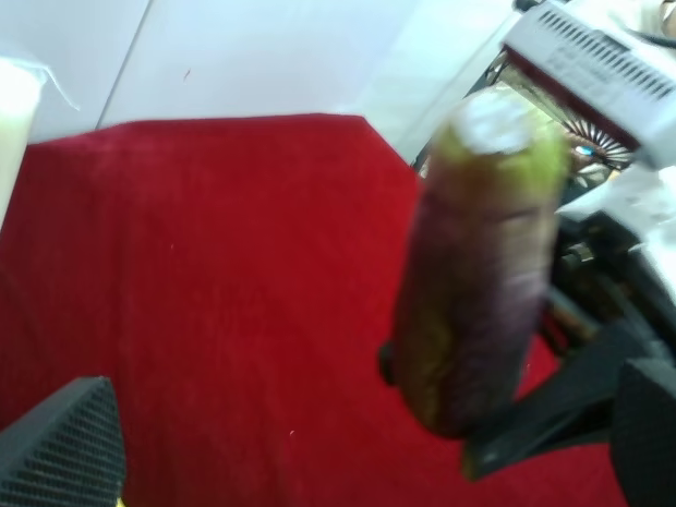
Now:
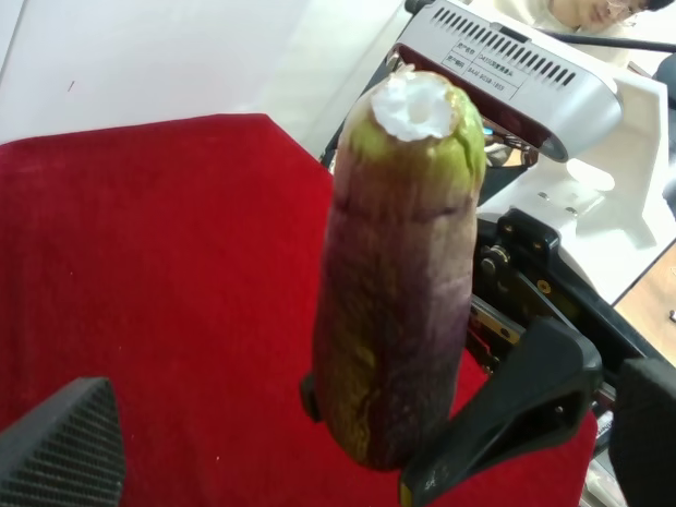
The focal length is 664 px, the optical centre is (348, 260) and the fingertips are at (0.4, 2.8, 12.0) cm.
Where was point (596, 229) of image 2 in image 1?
out of view
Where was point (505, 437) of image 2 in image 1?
[571, 426]
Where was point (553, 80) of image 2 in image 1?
[649, 92]
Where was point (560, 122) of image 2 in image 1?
[654, 132]
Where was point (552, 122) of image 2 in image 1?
[645, 132]
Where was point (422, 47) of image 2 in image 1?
[524, 49]
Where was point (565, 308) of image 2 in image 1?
[644, 310]
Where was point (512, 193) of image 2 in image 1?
[603, 195]
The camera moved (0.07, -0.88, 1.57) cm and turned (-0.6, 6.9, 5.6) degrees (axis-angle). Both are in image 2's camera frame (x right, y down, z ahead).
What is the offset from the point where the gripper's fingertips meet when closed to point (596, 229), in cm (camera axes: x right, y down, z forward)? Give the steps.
In image 1: out of view, so can't triangulate
Depth by eye ≈ 24.4 cm
Right of the camera = (x - centre x) × depth / focal length = (596 - 348) × 24.4 / 664 = 9.1 cm
Down from the camera = (y - centre y) × depth / focal length = (229 - 260) × 24.4 / 664 = -1.1 cm
From the fingertips = (right, down, depth) - fingertips = (9.1, -1.1, 24.4) - (0.4, 2.8, 12.0) = (8.7, -3.9, 12.4) cm
Between the fingers? no
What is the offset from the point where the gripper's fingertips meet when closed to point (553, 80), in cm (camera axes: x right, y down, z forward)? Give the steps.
In image 1: (649, 92)
Lens distortion: small
With the camera's turn undone = (649, 92) rotated by (0.6, -6.9, -5.6) degrees = (541, 68)
Shift in x = 541 - 553 = -12 px
Pixels from centre = 541 - 348 = 193 px
Depth = (focal length × move right - pixels from centre × move ahead) / shift = (664 × 0.07 - 193 × 1.57) / (-12) = (46.48 - 303.01) / (-12) = -256.53 / (-12) = 21.4 cm
Right of the camera = (x - centre x) × depth / focal length = (553 - 348) × 21.4 / 664 = 6.6 cm
Down from the camera = (y - centre y) × depth / focal length = (80 - 260) × 21.4 / 664 = -5.8 cm
From the fingertips = (right, down, depth) - fingertips = (6.6, -5.8, 21.4) - (0.4, 2.8, 12.0) = (6.2, -8.6, 9.4) cm
Between the fingers? no
